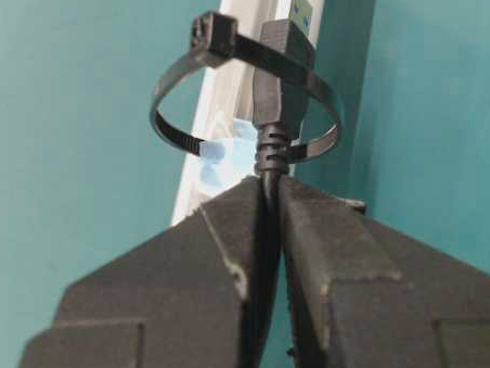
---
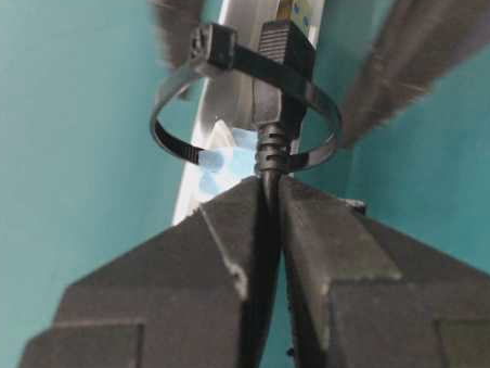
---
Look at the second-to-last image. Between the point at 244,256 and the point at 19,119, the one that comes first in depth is the point at 244,256.
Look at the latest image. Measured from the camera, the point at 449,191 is 23 cm away.
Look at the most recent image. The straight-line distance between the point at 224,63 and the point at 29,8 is 14 cm.
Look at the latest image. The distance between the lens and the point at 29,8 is 23 cm.
